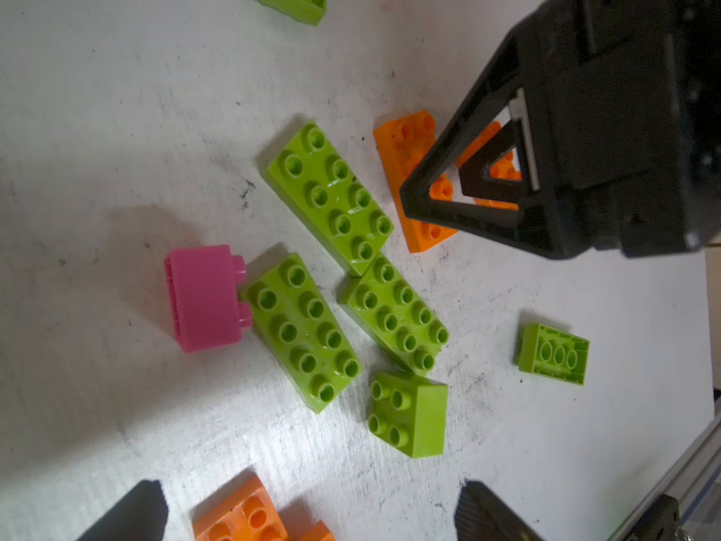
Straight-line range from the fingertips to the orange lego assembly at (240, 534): 6.6 centimetres.
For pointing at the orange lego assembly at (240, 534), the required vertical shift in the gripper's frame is down.
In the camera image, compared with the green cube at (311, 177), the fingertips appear lower.
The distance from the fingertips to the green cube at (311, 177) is 11.6 centimetres.
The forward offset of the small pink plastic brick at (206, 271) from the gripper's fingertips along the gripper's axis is 4.1 centimetres.
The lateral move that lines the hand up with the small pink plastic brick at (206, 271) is 3.4 centimetres to the left.
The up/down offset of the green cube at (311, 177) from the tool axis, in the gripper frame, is 6.7 centimetres up.
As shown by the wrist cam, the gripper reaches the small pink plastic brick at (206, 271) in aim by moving up.
